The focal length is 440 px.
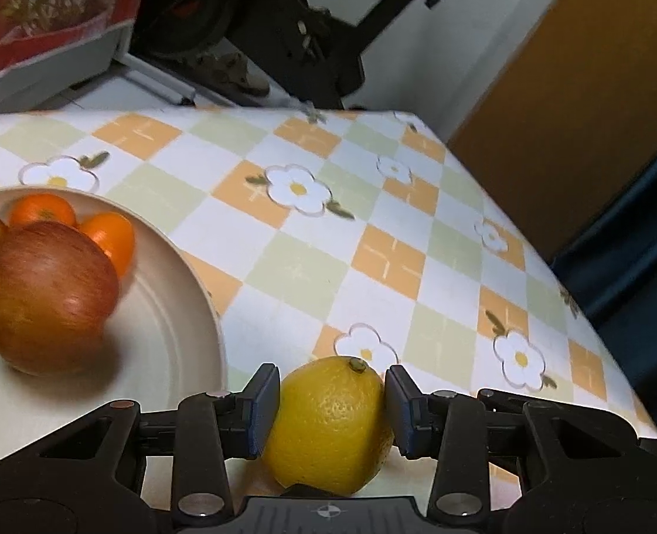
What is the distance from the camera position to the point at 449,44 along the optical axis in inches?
46.25

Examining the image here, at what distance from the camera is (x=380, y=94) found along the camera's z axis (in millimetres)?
1349

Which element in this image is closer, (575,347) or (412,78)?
(575,347)

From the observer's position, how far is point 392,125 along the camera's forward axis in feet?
1.632

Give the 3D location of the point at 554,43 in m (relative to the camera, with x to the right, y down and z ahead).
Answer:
(0.384, -0.383, 0.604)

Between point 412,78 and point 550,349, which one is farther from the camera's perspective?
point 412,78

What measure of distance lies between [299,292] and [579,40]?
0.671 metres

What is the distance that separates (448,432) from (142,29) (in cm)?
138.8

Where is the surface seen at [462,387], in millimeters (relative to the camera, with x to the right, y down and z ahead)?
(91, 82, 282)

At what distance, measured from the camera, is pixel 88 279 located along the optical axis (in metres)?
0.155

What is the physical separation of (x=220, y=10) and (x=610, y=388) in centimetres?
119.9

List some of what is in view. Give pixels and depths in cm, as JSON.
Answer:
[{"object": "tablecloth", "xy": [339, 257], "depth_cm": 31.2}, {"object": "plate", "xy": [175, 322], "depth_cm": 21.9}]

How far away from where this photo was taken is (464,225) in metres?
0.413

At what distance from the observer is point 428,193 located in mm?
420

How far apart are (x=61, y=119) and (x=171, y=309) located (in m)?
0.198

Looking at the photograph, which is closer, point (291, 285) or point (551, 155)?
point (291, 285)

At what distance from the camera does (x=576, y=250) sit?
2.660ft

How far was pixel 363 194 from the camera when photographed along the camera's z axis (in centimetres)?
37.3
